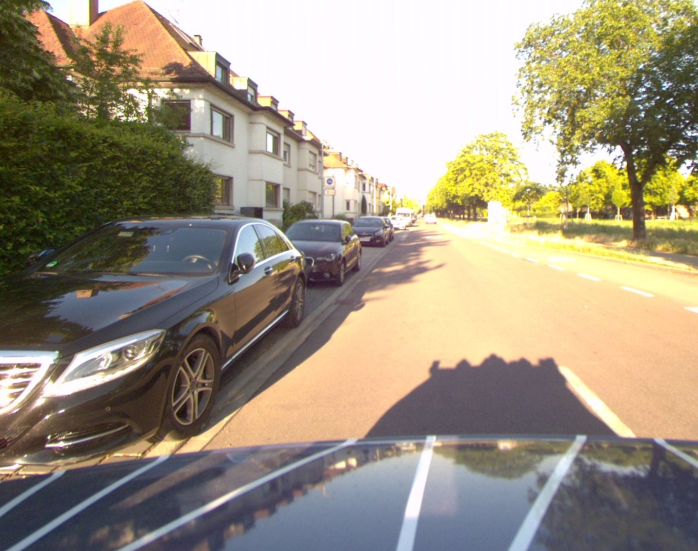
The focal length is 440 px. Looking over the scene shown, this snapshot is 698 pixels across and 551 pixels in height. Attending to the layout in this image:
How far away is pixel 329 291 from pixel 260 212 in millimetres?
14124

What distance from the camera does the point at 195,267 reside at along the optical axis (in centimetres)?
620

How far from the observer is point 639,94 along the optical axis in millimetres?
13466

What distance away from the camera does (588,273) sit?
1082cm

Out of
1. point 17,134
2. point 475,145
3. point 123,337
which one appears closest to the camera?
point 123,337

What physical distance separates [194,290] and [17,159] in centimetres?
486

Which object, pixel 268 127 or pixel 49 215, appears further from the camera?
pixel 268 127

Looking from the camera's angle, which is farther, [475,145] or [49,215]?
[475,145]

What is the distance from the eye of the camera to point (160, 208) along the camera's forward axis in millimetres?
10687

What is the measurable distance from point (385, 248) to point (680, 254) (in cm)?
1236

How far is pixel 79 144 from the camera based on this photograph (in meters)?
8.40

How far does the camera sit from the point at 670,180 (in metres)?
54.4

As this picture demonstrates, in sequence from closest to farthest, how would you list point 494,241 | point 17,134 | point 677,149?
point 17,134, point 677,149, point 494,241

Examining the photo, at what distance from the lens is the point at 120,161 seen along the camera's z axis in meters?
9.37

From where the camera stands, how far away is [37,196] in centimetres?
764

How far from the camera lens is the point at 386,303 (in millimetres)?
8713

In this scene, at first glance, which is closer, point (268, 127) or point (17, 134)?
point (17, 134)

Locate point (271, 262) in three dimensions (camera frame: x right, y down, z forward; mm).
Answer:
(-856, -185, 5661)

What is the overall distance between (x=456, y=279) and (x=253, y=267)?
6464mm

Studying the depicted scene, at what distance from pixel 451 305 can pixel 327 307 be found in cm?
228

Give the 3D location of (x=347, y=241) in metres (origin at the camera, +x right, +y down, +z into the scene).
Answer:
(0.07, -0.82, 10.60)

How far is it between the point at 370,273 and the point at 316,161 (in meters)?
24.6

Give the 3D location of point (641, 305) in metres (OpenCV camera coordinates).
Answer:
(5.07, 0.56, 7.00)
